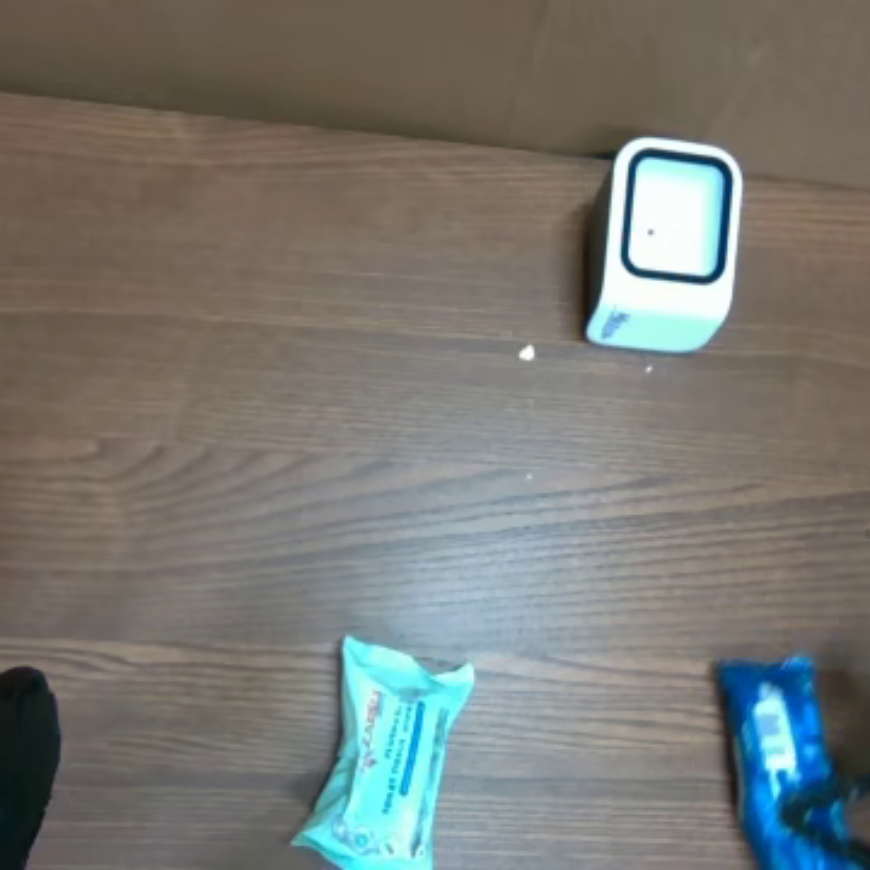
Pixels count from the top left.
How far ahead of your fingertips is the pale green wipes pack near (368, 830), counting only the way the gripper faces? about 21.2 centimetres
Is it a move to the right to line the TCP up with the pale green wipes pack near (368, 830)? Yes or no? no
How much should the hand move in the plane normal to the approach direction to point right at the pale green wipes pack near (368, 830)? left by 4.8 centimetres; down by 30.0 centimetres
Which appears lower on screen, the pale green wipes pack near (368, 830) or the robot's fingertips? the pale green wipes pack near (368, 830)
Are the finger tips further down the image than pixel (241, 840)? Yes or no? no
